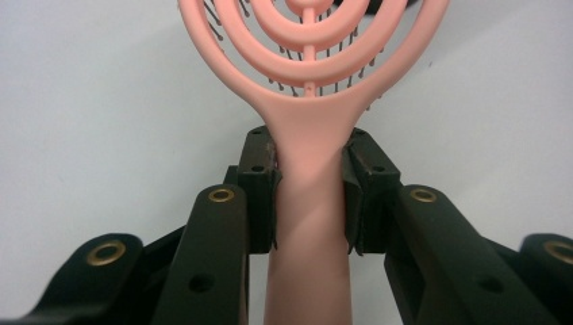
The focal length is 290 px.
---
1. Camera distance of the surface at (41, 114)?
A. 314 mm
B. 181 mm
B
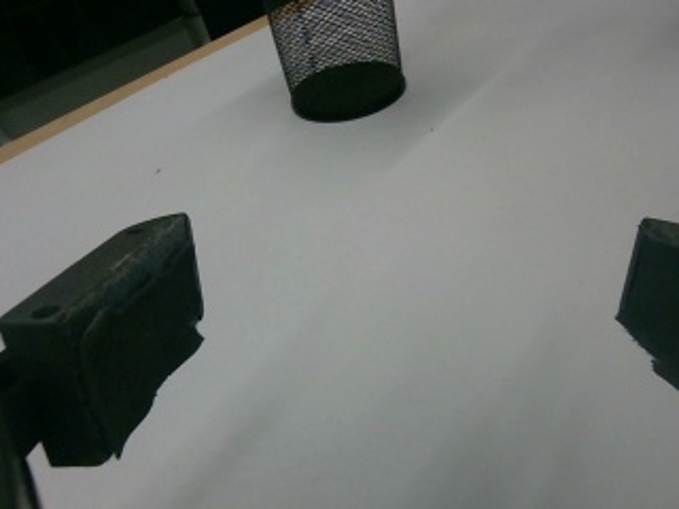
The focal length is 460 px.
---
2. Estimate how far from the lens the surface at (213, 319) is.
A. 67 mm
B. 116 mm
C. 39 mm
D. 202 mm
D
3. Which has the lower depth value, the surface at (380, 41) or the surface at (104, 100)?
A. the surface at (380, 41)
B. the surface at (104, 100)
A
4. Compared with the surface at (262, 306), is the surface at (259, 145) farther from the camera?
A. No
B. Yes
B
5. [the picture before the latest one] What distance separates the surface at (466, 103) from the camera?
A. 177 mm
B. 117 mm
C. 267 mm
A
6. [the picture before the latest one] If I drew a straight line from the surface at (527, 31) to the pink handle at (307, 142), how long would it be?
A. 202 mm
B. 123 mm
A
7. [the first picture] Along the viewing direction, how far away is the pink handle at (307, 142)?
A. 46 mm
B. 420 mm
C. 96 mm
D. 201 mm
C
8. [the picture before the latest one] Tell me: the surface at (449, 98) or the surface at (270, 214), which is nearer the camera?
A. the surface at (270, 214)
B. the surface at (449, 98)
A
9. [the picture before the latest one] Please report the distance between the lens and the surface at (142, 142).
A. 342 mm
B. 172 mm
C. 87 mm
B
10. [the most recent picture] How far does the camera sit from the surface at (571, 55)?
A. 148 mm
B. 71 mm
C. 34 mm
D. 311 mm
D
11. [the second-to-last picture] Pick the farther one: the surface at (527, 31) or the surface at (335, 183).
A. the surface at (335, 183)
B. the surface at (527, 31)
B
